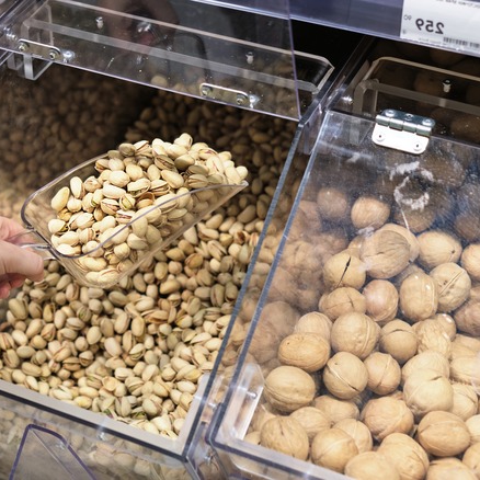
Could you estimate how far the whole walnut in shell at (387, 416) is from the camera? Report lengths in cm. Answer: 95.6
How far does the camera sit from the point at (25, 157)? Report lengths in cm. Answer: 123.5
How much distance separates the camera from the point at (107, 35)? Report lengths in cm. Answer: 108.5
From the camera, how far is the point at (276, 255)? Report lengths in cm. Answer: 101.8
how far the whole walnut in shell at (387, 416) from the point at (214, 2)
Report lengths in cm. Answer: 32.8
Camera distance of the point at (214, 2)? Report lengths in cm. Answer: 103.9
